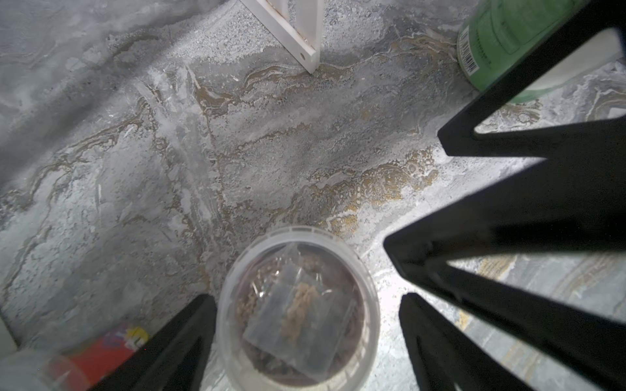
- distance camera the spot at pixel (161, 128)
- The depth is 0.168 meters.
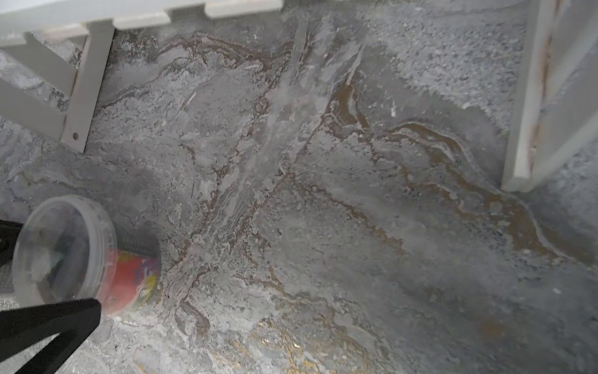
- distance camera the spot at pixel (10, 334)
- The depth is 0.127 meters.
